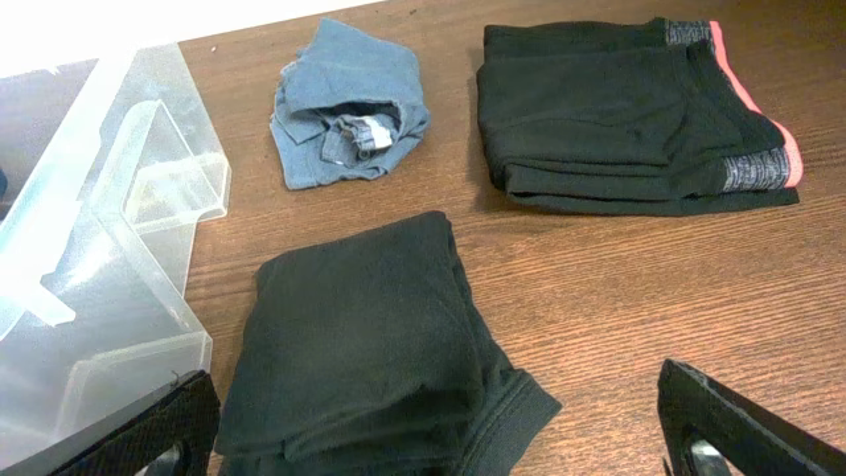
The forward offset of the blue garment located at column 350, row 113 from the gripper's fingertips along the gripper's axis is 25.7 cm.
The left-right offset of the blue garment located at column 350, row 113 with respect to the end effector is 5.3 cm left.
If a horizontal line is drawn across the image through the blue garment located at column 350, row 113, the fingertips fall below it.
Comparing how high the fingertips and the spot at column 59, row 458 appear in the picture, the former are higher.
